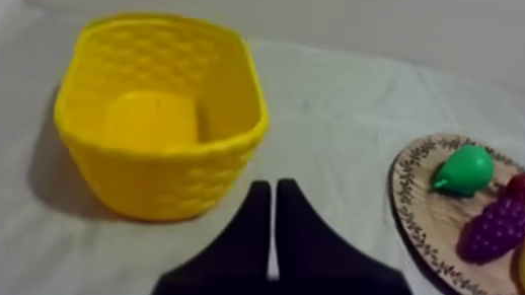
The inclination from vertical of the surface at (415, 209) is 84 deg.
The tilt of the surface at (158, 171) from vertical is 8 deg.
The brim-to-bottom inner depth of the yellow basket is 11.4 cm.
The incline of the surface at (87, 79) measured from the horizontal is 83 deg.
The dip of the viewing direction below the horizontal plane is 42 deg.
